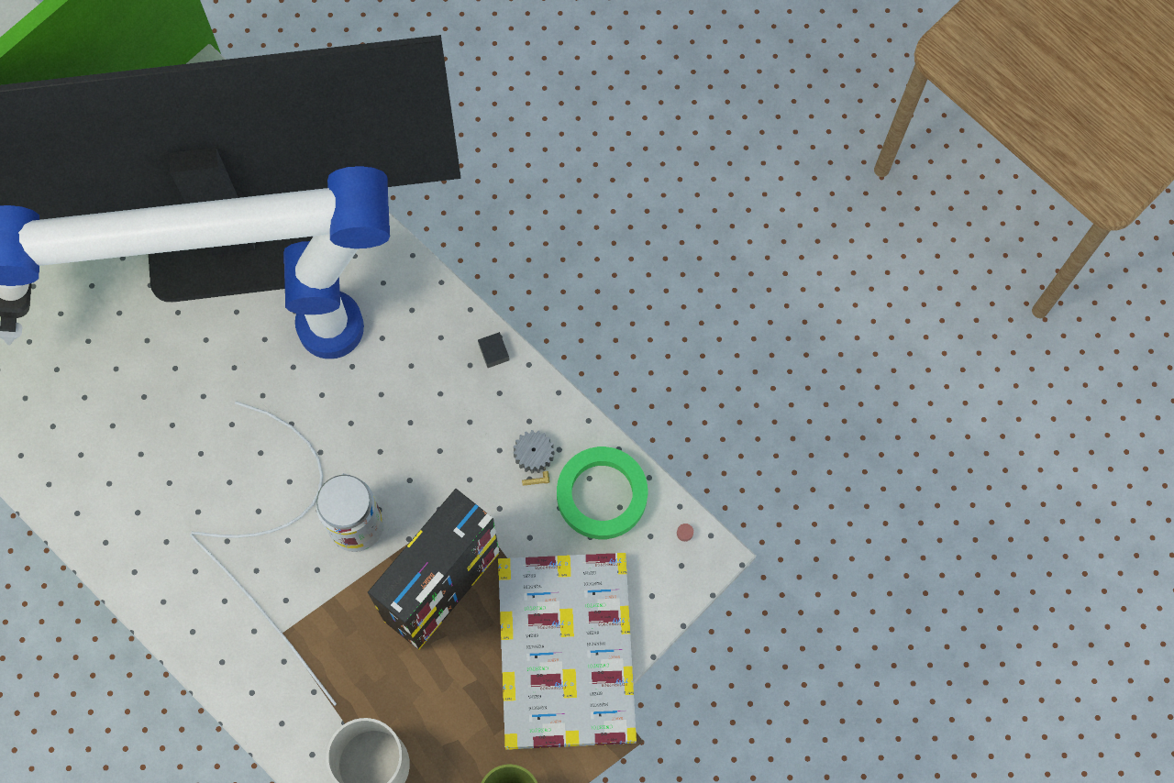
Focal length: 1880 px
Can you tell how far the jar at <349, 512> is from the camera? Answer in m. approx. 2.20 m
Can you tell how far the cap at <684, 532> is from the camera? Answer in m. approx. 2.33 m
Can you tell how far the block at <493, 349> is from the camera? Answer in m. approx. 2.39 m
